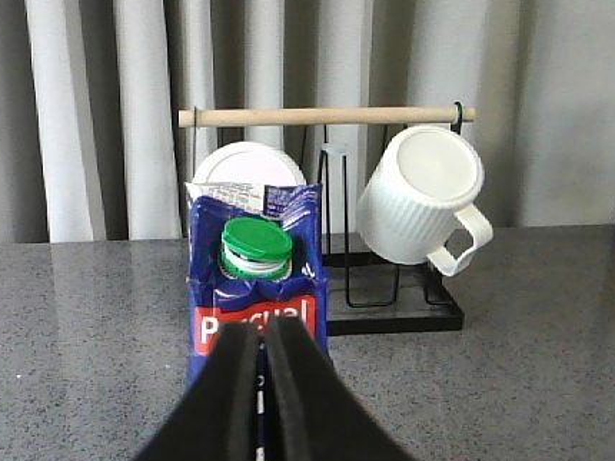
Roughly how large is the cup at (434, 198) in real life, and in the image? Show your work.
Real span ≈ 11.5 cm
Opposite edges: (400, 263), (466, 141)
Apparent span = √((466 - 400)² + (263 - 141)²) = 139 px
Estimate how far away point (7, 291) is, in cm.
65.1
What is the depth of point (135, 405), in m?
0.497
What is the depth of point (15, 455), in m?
0.450
